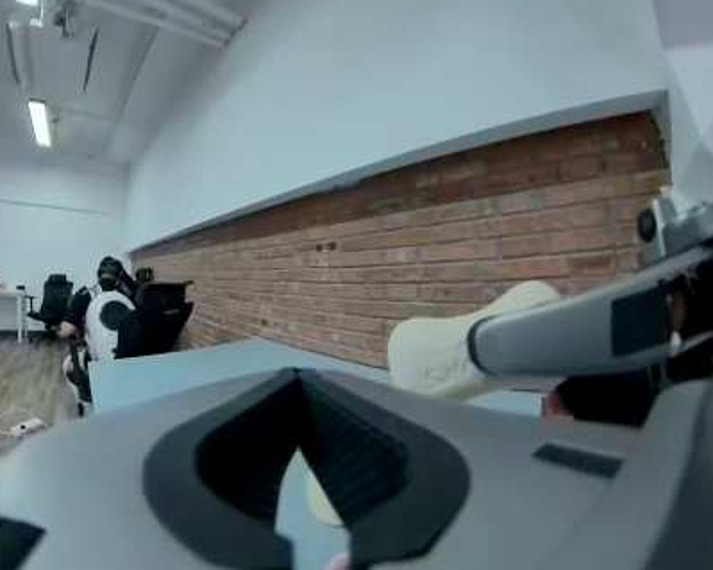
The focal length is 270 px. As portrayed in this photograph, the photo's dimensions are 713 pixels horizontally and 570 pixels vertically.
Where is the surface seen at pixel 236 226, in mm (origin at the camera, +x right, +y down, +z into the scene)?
(-719, -346, 1484)

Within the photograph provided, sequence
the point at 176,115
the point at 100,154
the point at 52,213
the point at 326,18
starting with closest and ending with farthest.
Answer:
the point at 326,18, the point at 176,115, the point at 52,213, the point at 100,154

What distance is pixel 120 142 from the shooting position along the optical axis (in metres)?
2.690

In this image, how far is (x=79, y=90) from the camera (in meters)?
1.262

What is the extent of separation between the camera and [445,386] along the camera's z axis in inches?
4.74

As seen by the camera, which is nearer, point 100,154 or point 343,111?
point 343,111

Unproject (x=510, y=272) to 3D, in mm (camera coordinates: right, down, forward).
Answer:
(415, -23, 706)

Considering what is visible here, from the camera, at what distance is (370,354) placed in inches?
38.35

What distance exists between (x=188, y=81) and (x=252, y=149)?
174.1 centimetres

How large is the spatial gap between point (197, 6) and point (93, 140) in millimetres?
3406

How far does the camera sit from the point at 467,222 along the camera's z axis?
75.9 centimetres

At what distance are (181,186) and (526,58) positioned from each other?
2.173 m

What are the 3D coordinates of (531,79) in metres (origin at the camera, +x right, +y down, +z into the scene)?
(0.442, -0.453, 0.486)

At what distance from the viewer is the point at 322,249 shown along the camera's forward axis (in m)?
1.088

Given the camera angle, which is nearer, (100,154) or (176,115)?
(176,115)

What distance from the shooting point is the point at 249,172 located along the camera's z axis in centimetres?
113.4

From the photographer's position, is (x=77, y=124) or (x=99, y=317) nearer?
(x=99, y=317)

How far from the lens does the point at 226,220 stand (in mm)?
1565

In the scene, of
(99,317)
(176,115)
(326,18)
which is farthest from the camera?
(176,115)

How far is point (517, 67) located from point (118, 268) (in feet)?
7.291

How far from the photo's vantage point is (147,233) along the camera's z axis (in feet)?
7.752

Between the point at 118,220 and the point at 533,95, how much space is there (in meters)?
5.433

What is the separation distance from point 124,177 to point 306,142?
4.825 m
